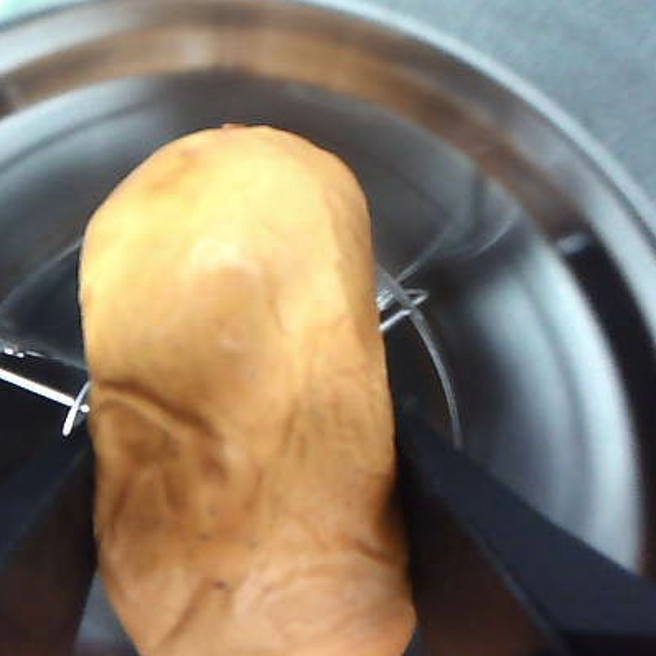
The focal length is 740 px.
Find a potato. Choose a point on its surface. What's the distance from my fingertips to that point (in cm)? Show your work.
Where the fingertips would meet: pixel (251, 436), depth ≈ 12.3 cm
Potato: pixel (236, 391), depth ≈ 10.3 cm
Ahead = object depth − fingertip depth = 10.3 − 12.3 = -2.0 cm
Right of the fingertips ≈ -0.2 cm
Down from the fingertips ≈ -1.1 cm
Distance = √(ahead² + right² + down²) = √((-2.0)² + (-0.2)² + (-1.1)²) = 2.3 cm
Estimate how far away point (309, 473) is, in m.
0.103
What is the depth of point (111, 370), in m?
0.108
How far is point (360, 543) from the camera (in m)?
0.102
